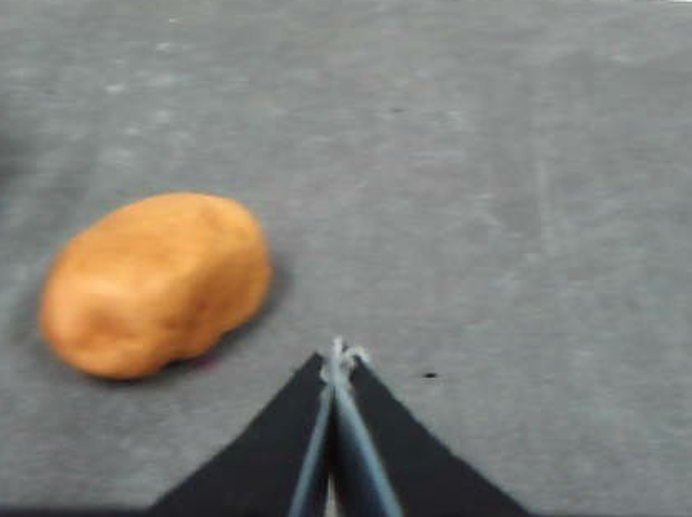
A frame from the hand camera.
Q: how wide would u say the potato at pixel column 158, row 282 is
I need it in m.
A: 0.062 m
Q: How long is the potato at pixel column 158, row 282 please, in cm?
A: 8.9 cm
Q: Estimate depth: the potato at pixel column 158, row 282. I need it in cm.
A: 25.7 cm
